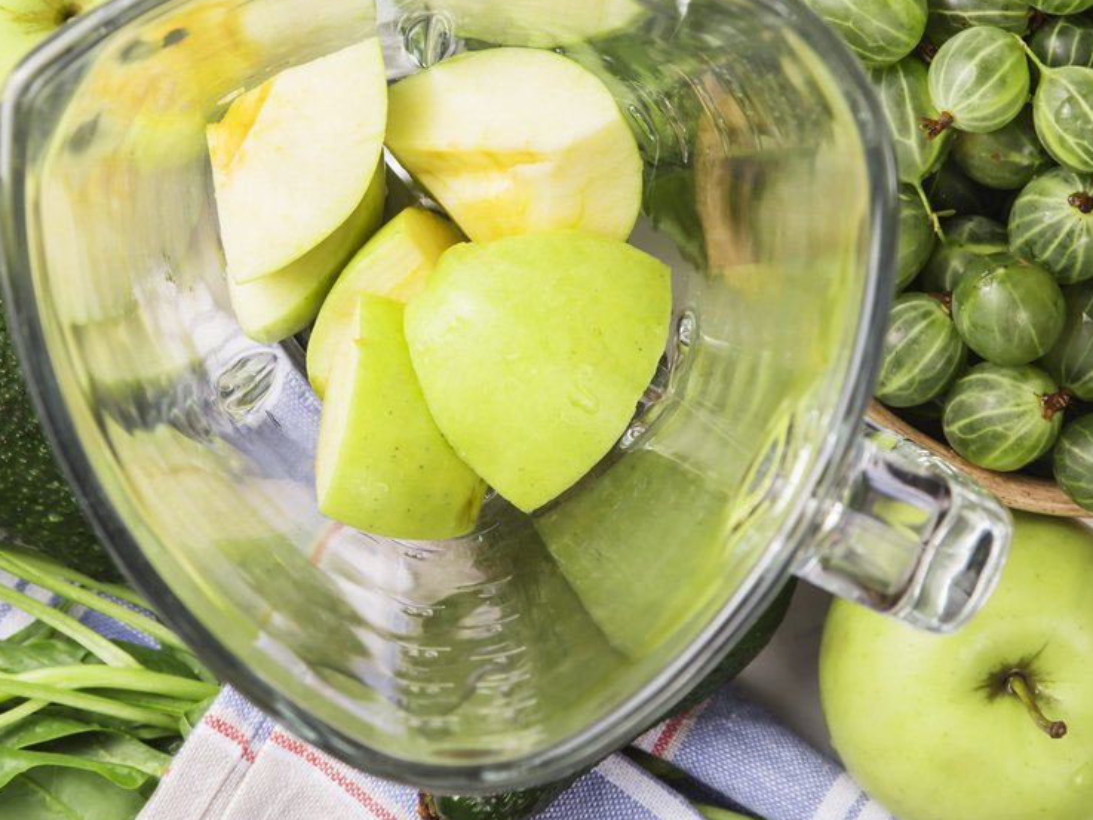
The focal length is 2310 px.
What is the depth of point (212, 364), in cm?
44.9
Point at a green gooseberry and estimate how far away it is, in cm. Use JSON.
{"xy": [1067, 224], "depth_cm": 46.4}
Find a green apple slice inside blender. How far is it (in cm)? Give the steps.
Location: (537, 353)
Edges: (473, 469), (604, 239)
Span in pixels = sqrt((604 - 473)**2 + (469 - 239)**2) = 265 px
True span ~ 4.7 cm
Distance from the camera = focal length * true span / span in pixels = 2310 * 4.7 / 265 = 41.0 cm
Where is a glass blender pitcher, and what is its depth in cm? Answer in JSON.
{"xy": [690, 448], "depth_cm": 42.6}
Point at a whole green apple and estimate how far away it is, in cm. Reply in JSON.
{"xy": [1012, 702], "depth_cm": 50.3}
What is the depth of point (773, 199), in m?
0.411
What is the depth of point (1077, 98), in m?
0.458
